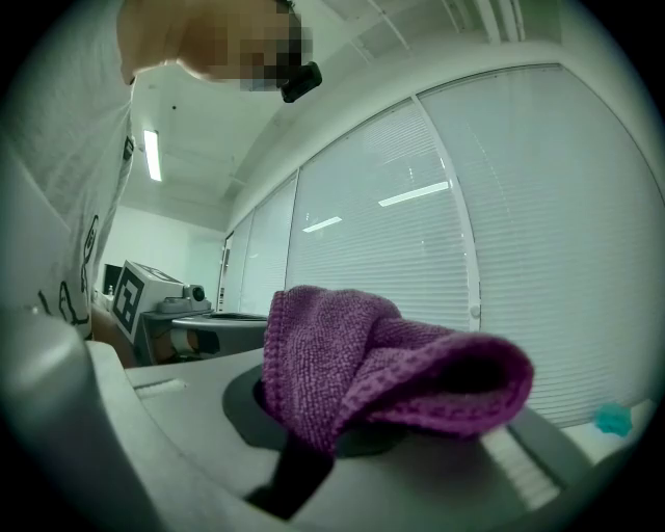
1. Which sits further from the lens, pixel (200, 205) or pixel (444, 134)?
pixel (200, 205)
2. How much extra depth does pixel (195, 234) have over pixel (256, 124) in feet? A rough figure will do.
Roughly 5 ft farther from the camera.
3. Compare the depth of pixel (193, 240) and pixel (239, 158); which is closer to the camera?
Looks like pixel (239, 158).
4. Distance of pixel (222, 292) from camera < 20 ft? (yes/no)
yes
